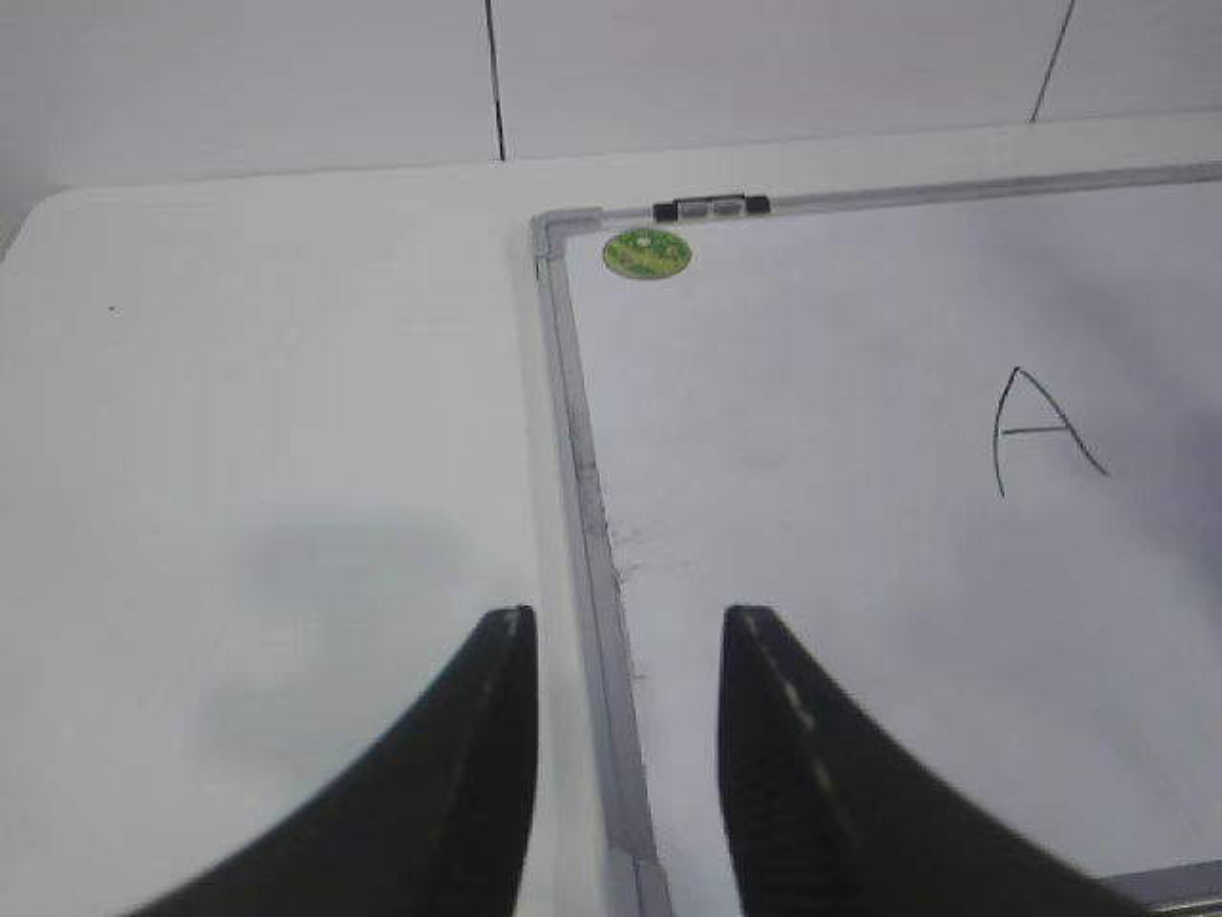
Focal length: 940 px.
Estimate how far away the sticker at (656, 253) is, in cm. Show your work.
True size ≈ 5.3 cm
Edge pixels: (604, 253), (690, 253)
Size in the image = 690 - 604 = 86 px
Depth = focal length * true size / size in the image = 940 * 5.3 / 86 = 57.9 cm
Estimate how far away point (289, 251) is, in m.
0.59
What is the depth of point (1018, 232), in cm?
59.3
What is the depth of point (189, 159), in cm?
63.9
